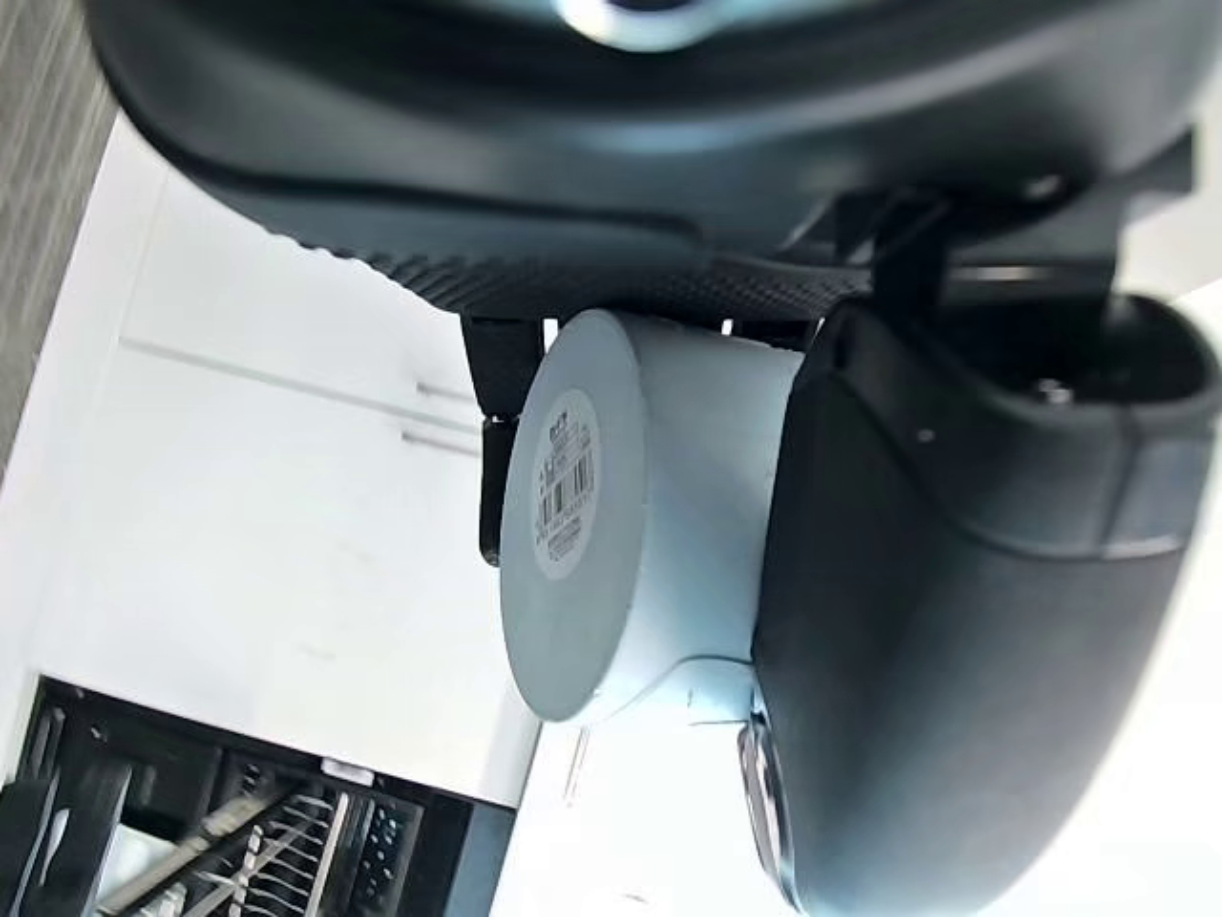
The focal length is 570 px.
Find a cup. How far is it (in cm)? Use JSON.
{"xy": [648, 514], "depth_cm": 6.9}
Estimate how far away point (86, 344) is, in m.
0.699
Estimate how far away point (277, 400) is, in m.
0.689
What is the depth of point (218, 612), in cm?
68.1
